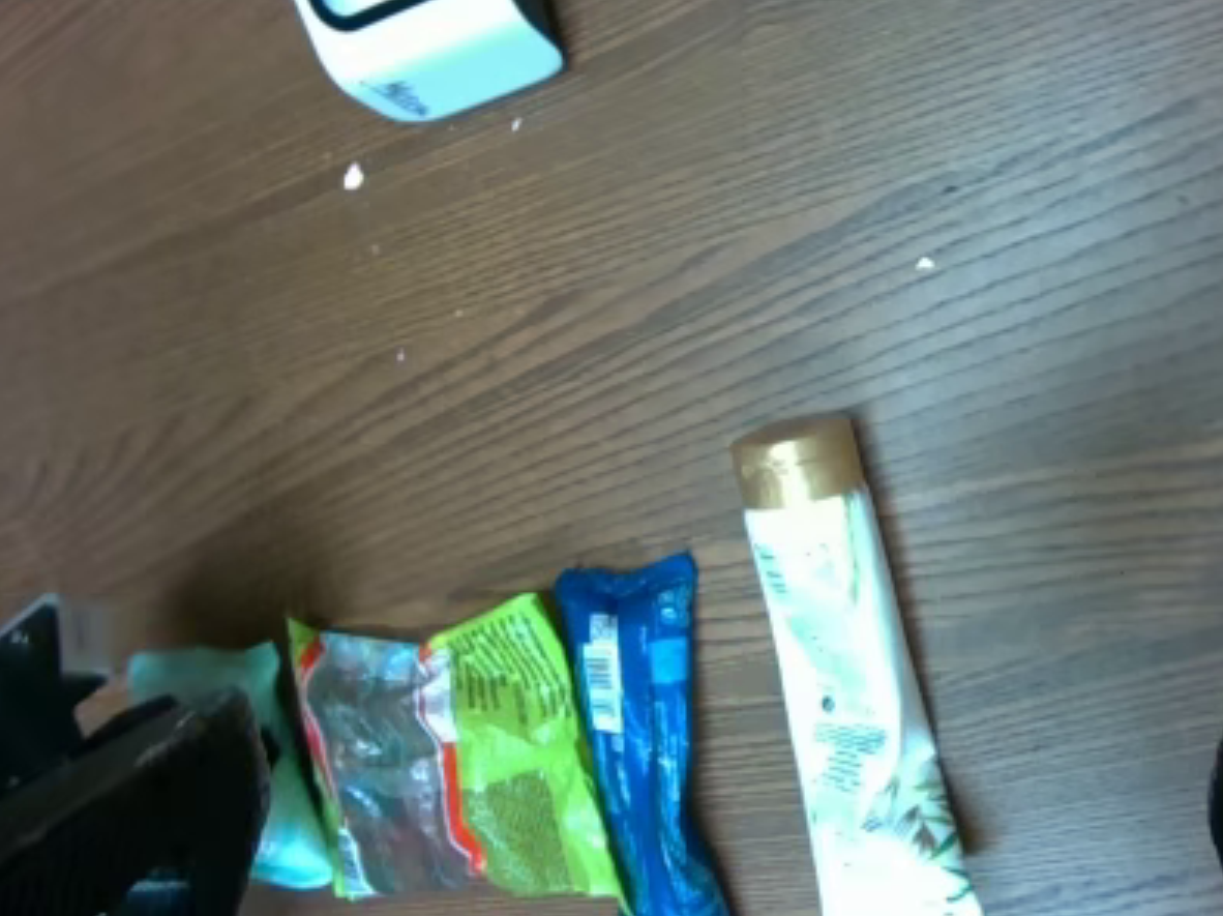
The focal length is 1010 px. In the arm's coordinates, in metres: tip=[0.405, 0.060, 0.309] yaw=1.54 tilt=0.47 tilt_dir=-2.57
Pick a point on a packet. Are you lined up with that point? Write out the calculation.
Packet: at (442, 718)
Going straight down, the gripper lands at: (960, 431)
Gap right in the picture ≈ -0.232 m
Gap up in the picture ≈ -0.140 m
Picture right, in the arm's axes = (cos(yaw), sin(yaw)) = (cos(1.54), sin(1.54)) = (0.031, 1.000)
Picture up, in the arm's axes = (-sin(yaw), cos(yaw)) = (-1.000, 0.031)
Move = gap right × picture right + gap up × picture up = -0.232 × (0.031, 1.000) + (-0.140) × (-1.000, 0.031) = (0.133, -0.236) m
New position = tip + move = (0.405, 0.060) + (0.133, -0.236) = (0.538, -0.176) m
Length of the move = √(0.133² + (-0.236)²) = 0.271 m
Lined up (within 0.02 m)? 0.271 ≥ 0.02, so no
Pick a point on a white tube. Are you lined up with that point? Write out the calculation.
White tube: at (898, 892)
Going straight down, the gripper lands at: (960, 431)
Gap right in the picture ≈ -0.019 m
Gap up in the picture ≈ -0.173 m
Picture right, in the arm's axes = (cos(yaw), sin(yaw)) = (cos(1.54), sin(1.54)) = (0.031, 1.000)
Picture up, in the arm's axes = (-sin(yaw), cos(yaw)) = (-1.000, 0.031)
Move = gap right × picture right + gap up × picture up = -0.019 × (0.031, 1.000) + (-0.173) × (-1.000, 0.031) = (0.172, -0.024) m
New position = tip + move = (0.405, 0.060) + (0.172, -0.024) = (0.577, 0.036) m
Length of the move = √(0.172² + (-0.024)²) = 0.174 m
Lined up (within 0.02 m)? 0.174 ≥ 0.02, so no
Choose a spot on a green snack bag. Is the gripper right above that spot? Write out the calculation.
Green snack bag: at (526, 768)
Going straight down, the gripper lands at: (960, 431)
Gap right in the picture ≈ -0.184 m
Gap up in the picture ≈ -0.154 m
Picture right, in the arm's axes = (cos(yaw), sin(yaw)) = (cos(1.54), sin(1.54)) = (0.031, 1.000)
Picture up, in the arm's axes = (-sin(yaw), cos(yaw)) = (-1.000, 0.031)
Move = gap right × picture right + gap up × picture up = -0.184 × (0.031, 1.000) + (-0.154) × (-1.000, 0.031) = (0.148, -0.189) m
New position = tip + move = (0.405, 0.060) + (0.148, -0.189) = (0.553, -0.129) m
Length of the move = √(0.148² + (-0.189)²) = 0.240 m
Lined up (within 0.02 m)? 0.240 ≥ 0.02, so no
